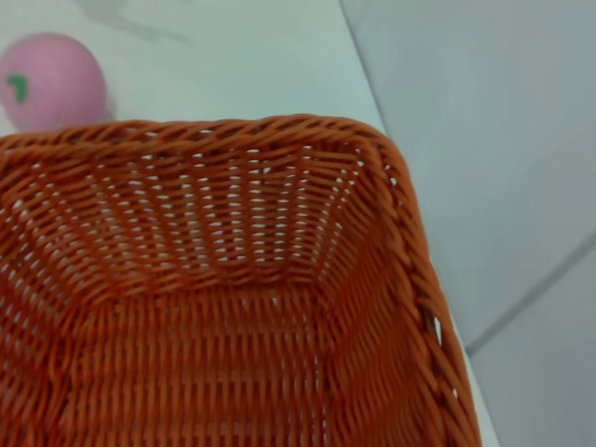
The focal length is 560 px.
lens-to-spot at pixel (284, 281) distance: 0.409 meters
